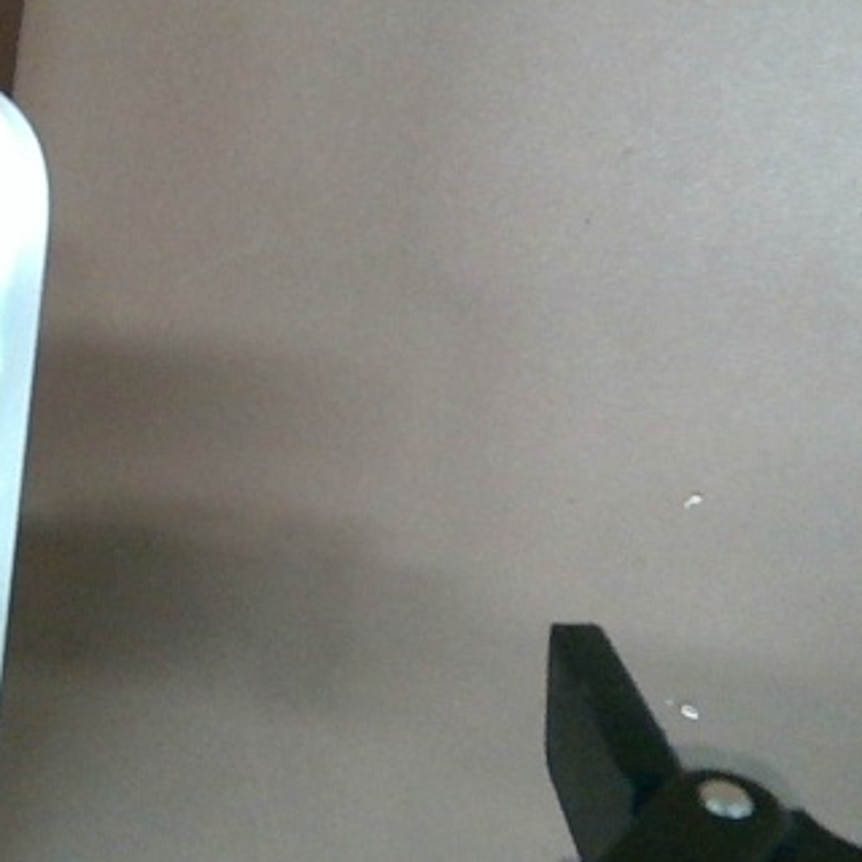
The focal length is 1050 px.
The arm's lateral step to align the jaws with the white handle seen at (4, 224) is 2.9 centimetres to the left.
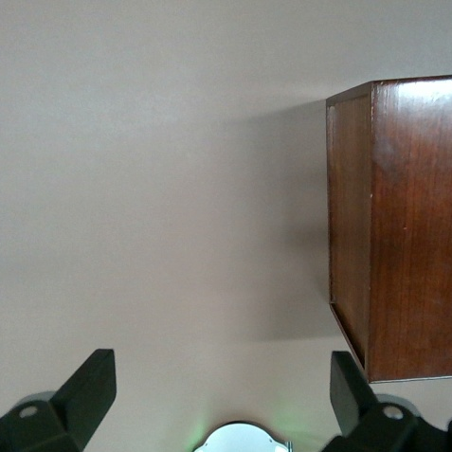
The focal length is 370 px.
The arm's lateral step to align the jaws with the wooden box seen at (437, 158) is 20.5 centimetres to the right.
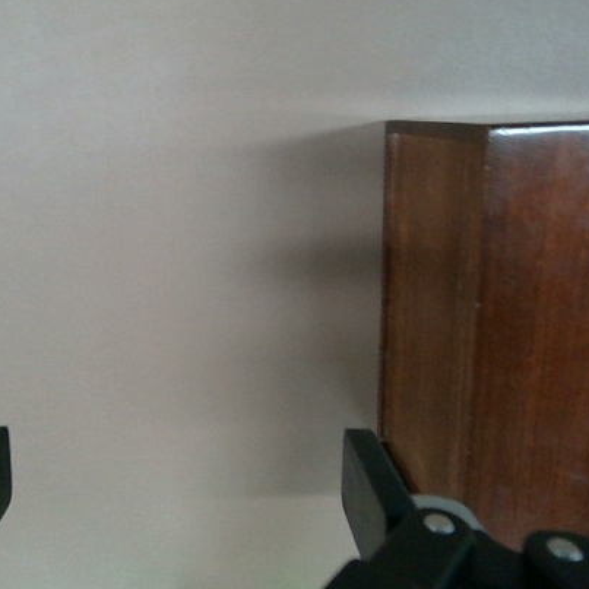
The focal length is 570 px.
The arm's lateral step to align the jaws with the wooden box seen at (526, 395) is 21.9 centimetres to the right.
